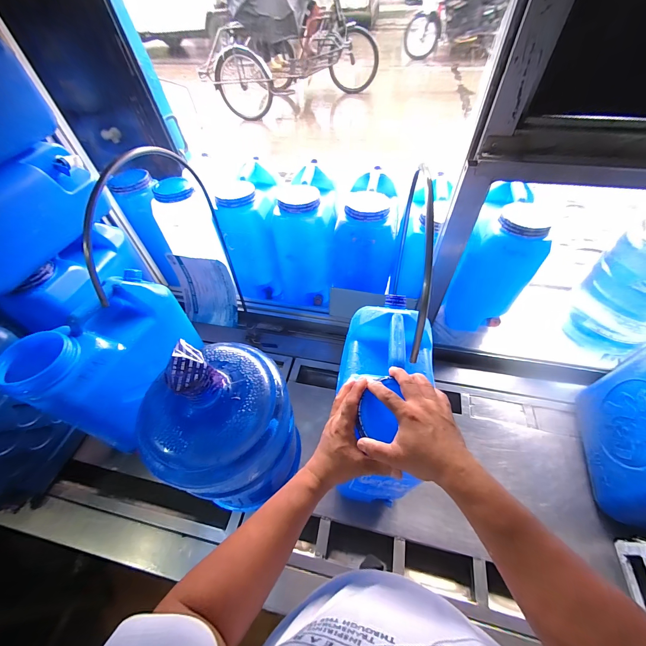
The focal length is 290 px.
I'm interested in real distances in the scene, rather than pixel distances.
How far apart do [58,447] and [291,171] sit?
1075mm

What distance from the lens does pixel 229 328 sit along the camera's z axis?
1066mm

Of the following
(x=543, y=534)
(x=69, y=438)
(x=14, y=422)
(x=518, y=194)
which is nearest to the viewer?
(x=543, y=534)

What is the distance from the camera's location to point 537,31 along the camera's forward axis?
15.58 inches

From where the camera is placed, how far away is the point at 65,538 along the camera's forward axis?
72.1 cm

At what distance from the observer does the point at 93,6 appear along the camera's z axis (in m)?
0.819

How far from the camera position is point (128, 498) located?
2.549 ft

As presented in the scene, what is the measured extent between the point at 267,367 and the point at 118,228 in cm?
75.2

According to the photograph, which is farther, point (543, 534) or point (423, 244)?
point (423, 244)

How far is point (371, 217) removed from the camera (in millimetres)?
772

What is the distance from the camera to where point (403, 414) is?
37.7 cm

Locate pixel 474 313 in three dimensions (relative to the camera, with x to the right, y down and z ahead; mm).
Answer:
(506, -32, 973)

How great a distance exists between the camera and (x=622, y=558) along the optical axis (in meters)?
0.643

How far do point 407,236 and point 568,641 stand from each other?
768 millimetres

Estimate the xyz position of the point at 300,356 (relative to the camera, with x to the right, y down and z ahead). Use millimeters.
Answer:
(-77, 114, 994)

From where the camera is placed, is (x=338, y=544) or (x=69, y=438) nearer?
(x=338, y=544)

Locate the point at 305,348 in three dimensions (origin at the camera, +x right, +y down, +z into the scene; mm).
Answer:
(-62, 89, 1022)

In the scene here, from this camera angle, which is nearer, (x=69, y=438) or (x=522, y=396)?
(x=69, y=438)

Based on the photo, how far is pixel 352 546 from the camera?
2.293 feet

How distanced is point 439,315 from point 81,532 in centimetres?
120.0

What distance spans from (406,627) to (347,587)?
8.5 cm

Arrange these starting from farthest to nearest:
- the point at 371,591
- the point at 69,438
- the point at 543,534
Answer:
1. the point at 69,438
2. the point at 371,591
3. the point at 543,534

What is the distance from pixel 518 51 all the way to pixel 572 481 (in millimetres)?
933
